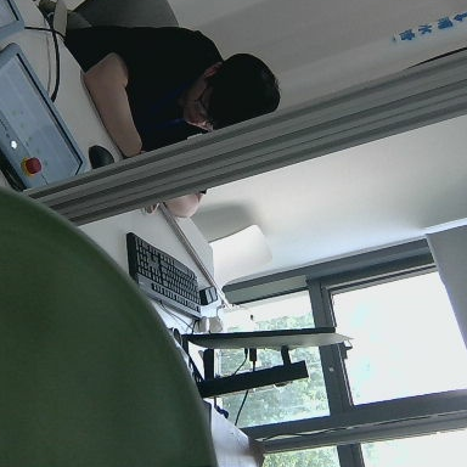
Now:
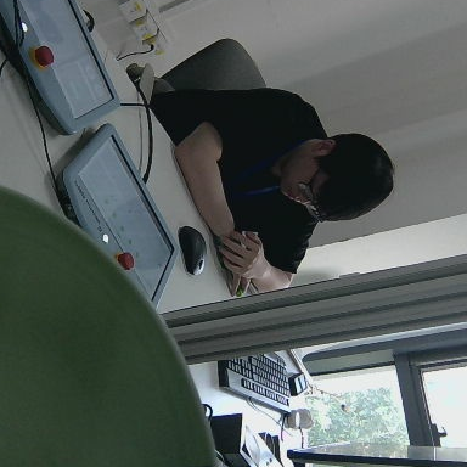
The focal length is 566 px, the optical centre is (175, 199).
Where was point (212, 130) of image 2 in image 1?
[119, 59]
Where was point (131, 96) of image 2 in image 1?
[37, 21]
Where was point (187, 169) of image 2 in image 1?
[97, 94]
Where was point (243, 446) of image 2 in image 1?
hidden
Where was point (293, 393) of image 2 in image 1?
[204, 302]
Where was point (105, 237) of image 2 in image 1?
[13, 144]
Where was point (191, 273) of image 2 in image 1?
hidden
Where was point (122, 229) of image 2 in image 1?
[30, 138]
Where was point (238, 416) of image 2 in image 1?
hidden
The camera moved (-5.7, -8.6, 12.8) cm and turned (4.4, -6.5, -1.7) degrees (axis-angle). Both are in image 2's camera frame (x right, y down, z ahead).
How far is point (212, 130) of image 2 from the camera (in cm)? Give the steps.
Match in image 1: (119, 59)
Lens distortion: small
Corrected for the turn = (119, 59) rotated by (-4.4, 6.5, 1.7) degrees = (187, 104)
Disparity in y = 104 - 130 = -26 px
Pixels from centre = 104 - 199 = -95 px
Depth = (focal length · move down - pixels from centre · move ahead) / disparity = (566 · (-8.6) - (-95) · 12.8) / (-26) = (-4867.6 - (-1216)) / (-26) = -3651.6 / (-26) = 140.4 cm
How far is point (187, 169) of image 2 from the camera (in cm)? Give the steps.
Match in image 1: (97, 94)
Lens distortion: small
Corrected for the turn = (97, 94) rotated by (-4.4, 6.5, 1.7) degrees = (165, 138)
Disparity in y = 138 - 169 = -31 px
Pixels from centre = 138 - 199 = -61 px
Depth = (focal length · move down - pixels from centre · move ahead) / disparity = (566 · (-8.6) - (-61) · 12.8) / (-31) = (-4867.6 - (-780.8)) / (-31) = -4086.8 / (-31) = 131.8 cm
